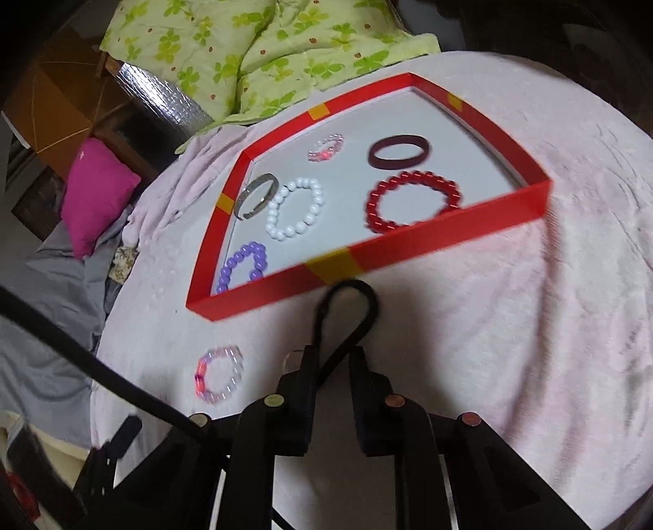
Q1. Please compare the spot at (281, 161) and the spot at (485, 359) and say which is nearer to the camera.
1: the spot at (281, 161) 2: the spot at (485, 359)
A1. 2: the spot at (485, 359)

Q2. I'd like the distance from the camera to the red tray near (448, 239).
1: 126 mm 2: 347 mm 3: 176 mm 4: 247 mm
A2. 1: 126 mm

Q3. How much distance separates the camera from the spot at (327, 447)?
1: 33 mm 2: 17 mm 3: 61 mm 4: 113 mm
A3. 4: 113 mm

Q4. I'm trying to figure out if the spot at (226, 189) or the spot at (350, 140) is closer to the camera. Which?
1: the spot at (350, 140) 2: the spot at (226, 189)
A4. 1: the spot at (350, 140)

